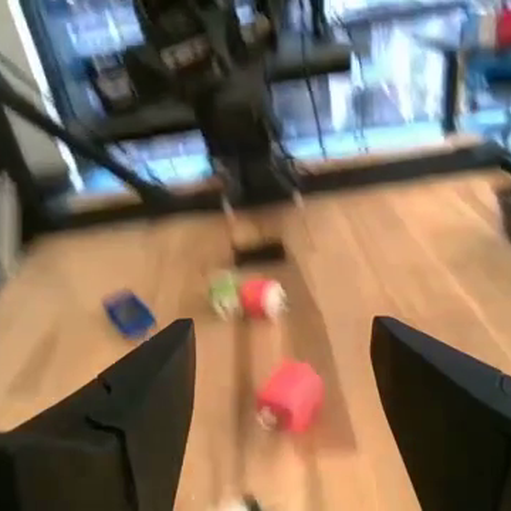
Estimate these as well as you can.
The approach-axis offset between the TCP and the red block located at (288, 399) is 166 millimetres.
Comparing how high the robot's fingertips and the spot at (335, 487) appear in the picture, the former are higher.
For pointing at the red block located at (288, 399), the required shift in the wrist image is down.
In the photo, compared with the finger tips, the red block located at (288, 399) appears lower.
